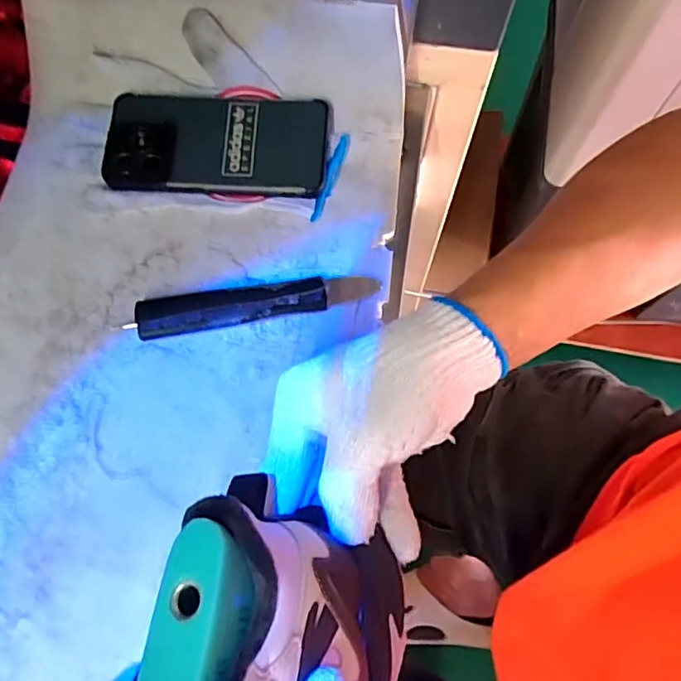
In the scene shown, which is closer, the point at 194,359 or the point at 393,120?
the point at 194,359

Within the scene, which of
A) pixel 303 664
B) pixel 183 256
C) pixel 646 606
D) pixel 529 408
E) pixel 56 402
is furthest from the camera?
pixel 529 408

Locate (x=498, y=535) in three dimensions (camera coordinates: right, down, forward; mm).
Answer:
(148, 183, 546)

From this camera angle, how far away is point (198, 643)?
222 millimetres

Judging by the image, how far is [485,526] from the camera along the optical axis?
0.564m

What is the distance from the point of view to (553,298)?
1.061ft

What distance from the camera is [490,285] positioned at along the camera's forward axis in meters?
0.313

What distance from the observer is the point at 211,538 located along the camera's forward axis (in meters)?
0.240

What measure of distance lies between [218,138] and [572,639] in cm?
42.3

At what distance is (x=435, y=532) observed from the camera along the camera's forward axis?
24.58 inches

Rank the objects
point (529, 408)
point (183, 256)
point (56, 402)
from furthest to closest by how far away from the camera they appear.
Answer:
point (529, 408), point (183, 256), point (56, 402)

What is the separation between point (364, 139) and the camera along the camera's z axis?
0.454 m

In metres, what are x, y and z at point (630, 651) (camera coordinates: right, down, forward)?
(0.169, 0.181, 0.338)

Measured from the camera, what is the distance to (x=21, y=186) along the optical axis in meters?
0.435

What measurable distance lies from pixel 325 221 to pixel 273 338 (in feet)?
0.321

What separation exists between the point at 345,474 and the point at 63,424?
20.7cm

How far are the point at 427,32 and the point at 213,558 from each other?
41.1cm

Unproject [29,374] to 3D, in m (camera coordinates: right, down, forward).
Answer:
(-0.207, 0.023, 0.387)

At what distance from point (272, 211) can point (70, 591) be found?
283mm

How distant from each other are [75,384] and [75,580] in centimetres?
12.3

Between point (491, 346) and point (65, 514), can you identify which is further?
point (65, 514)

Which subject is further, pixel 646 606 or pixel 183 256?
pixel 183 256

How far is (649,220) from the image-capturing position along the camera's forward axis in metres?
0.321
